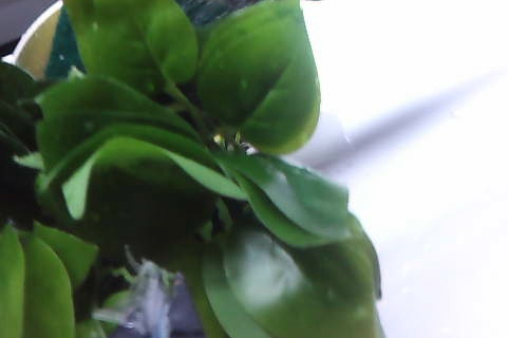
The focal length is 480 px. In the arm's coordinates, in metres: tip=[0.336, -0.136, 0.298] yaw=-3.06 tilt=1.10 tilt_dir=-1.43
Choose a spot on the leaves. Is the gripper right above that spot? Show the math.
Leaves: at (183, 144)
Going straight down, the gripper lands: below the picture
Gap right in the picture ≈ -0.002 m
Gap up in the picture ≈ 0.046 m
Picture right, in the arm's axes = (cos(yaw), sin(yaw)) = (cos(-3.06), sin(-3.06)) = (-0.997, -0.082)
Picture up, in the arm's axes = (-sin(yaw), cos(yaw)) = (0.082, -0.997)
Move = gap right * picture right + gap up * picture up = -0.002 * (-0.997, -0.082) + 0.046 * (0.082, -0.997) = (0.006, -0.046) m
New position = tip + move = (0.336, -0.136) + (0.006, -0.046) = (0.342, -0.182) m
Distance to move = sqrt(0.006^2 + (-0.046)^2) = 0.046 m
Lined up (within 0.02 m)? 0.046 >= 0.02, so no
